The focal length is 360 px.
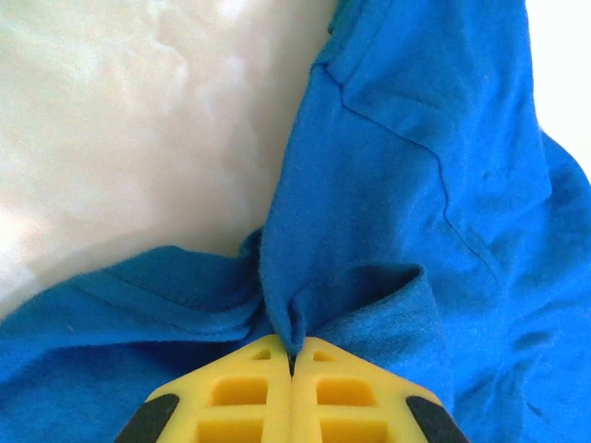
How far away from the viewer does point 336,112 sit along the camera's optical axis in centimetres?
13.7

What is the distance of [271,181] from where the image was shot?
132mm

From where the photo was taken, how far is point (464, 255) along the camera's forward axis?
0.172 metres

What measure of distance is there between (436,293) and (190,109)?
0.419ft

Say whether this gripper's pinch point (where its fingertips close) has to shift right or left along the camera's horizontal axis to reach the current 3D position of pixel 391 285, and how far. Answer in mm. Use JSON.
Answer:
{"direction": "right", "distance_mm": 37}

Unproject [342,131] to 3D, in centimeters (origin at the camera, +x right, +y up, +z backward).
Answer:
(2.0, 3.6, -13.9)

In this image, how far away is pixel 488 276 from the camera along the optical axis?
0.179 meters

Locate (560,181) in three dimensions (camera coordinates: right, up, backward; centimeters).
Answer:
(15.2, 2.4, -20.1)

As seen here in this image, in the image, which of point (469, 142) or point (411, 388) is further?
point (469, 142)

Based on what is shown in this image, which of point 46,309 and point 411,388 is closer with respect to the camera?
point 411,388

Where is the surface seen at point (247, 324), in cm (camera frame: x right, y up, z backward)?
(-1.4, -3.3, -11.9)

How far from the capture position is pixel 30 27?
0.315 ft

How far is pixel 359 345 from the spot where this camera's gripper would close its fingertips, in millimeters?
27

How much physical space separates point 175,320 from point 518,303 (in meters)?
0.180

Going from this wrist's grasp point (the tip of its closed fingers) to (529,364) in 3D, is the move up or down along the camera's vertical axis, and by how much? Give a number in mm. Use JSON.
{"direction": "down", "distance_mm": 46}

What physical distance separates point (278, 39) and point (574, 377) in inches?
10.52

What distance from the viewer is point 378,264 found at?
0.137 m

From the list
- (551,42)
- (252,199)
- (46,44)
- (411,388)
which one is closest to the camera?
(411,388)

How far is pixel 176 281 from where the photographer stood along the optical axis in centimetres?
11.7

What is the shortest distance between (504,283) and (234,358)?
0.162 meters

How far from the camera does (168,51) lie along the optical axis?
111mm

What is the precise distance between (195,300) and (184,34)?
0.084m

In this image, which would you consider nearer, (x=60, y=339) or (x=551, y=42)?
(x=60, y=339)

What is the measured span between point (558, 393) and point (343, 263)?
0.650ft

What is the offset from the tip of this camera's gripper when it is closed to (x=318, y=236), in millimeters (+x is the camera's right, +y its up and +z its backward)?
(9, 30, -36)

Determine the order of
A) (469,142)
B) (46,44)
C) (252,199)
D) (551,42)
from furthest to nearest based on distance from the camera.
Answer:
(551,42), (469,142), (252,199), (46,44)

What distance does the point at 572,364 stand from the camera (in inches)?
8.94
